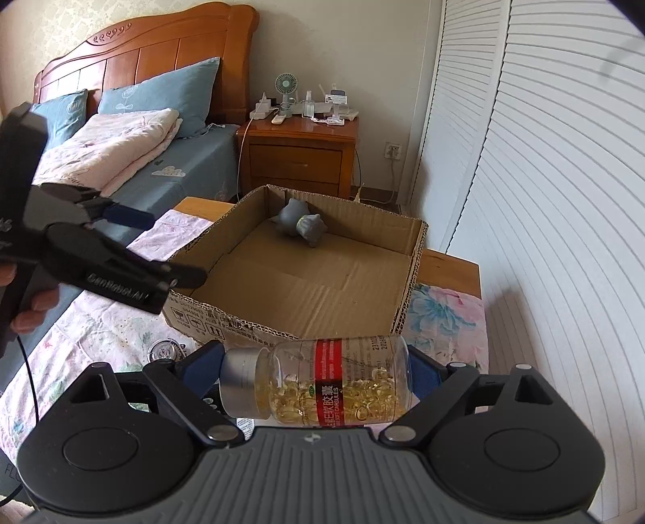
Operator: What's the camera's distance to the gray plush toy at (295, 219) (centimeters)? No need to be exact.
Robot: 41 cm or so.
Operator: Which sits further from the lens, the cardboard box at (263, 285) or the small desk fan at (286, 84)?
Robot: the small desk fan
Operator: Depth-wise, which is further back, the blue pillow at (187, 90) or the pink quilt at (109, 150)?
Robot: The blue pillow lies farther out.
